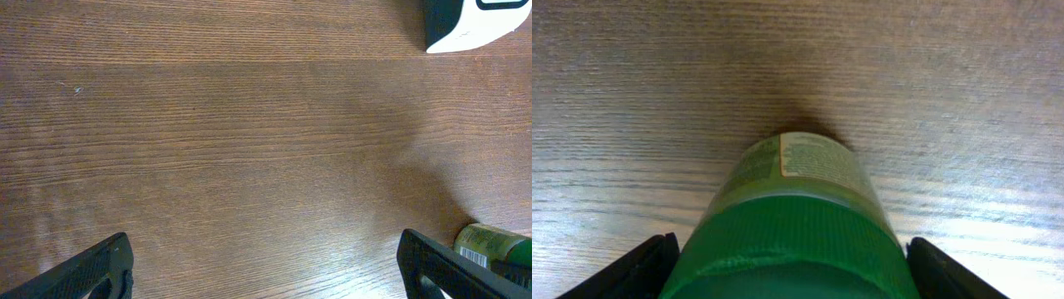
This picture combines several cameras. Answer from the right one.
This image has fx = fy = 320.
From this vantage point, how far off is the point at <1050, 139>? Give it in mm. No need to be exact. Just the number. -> 136
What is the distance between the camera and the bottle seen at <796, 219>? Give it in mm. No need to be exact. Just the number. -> 76
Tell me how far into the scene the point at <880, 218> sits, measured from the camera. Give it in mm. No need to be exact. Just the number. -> 97
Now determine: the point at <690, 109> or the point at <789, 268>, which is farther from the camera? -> point at <690, 109>
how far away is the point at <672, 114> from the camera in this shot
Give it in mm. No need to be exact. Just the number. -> 138
